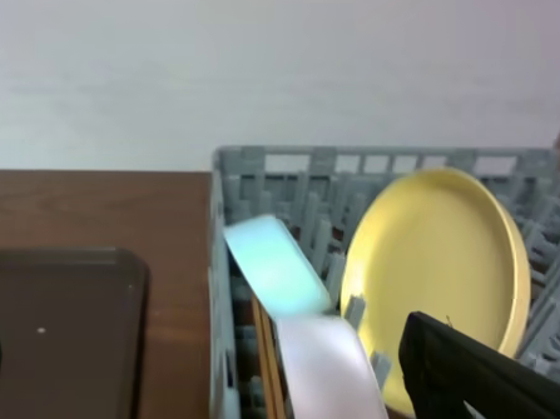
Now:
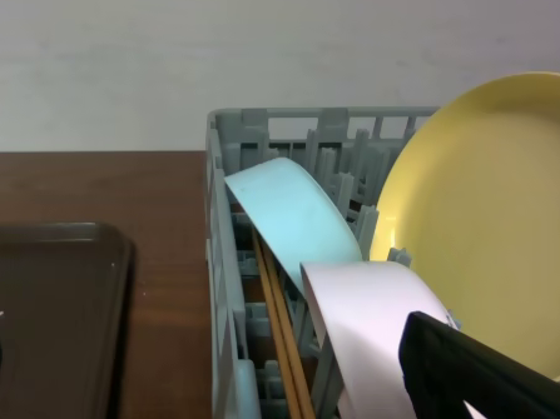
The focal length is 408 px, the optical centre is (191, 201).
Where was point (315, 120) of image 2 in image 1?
[306, 157]
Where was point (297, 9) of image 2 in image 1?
[296, 51]
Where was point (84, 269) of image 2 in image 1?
[107, 290]
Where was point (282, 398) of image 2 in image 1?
[263, 407]
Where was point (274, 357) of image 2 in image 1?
[259, 373]
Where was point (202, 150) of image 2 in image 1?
[208, 173]
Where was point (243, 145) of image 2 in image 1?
[243, 176]
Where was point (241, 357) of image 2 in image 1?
[230, 383]
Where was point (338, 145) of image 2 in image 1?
[327, 178]
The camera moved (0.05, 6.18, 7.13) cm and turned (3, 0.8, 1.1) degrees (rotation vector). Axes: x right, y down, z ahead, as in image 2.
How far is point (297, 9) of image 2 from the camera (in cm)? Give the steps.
Match in image 1: (296, 51)
Lens distortion: small
Corrected for the turn = (296, 51) rotated by (-3, -0.8, -1.1) degrees = (286, 73)
Parallax in y = 73 - 9 = 64 px
Pixels from centre = 73 - 201 = -128 px
Depth = (focal length * move down - pixels from centre * move ahead) / parallax = (408 * 6.18 - (-128) * 7.13) / 64 = (2521.44 - (-912.64)) / 64 = 3434.08 / 64 = 53.7 cm
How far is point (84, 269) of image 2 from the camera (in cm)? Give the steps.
Match in image 1: (107, 290)
Lens distortion: small
Corrected for the turn = (107, 290) rotated by (-3, -0.8, -1.1) degrees = (102, 315)
Parallax in y = 315 - 269 = 46 px
Pixels from centre = 315 - 201 = 114 px
Depth = (focal length * move down - pixels from centre * move ahead) / parallax = (408 * 6.18 - 114 * 7.13) / 46 = (2521.44 - 812.82) / 46 = 1708.62 / 46 = 37.1 cm
